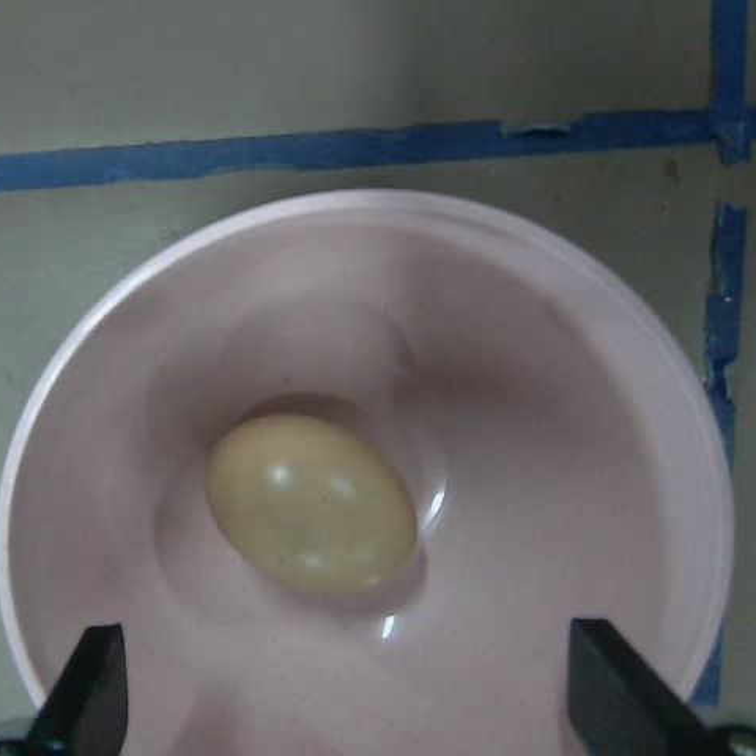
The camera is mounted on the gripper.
**Is the pink bowl near (564, 396) to your left, gripper-wise? Reply YES or NO.**
NO

**If I'm looking through this camera, how far away is the pink bowl near (564, 396) in metres?**
0.177 metres

**Give the end-effector-frame move to the tan egg near (312, 501), all three parts. Give it in metres.**
left: 0.006 metres; up: 0.025 metres; forward: 0.023 metres

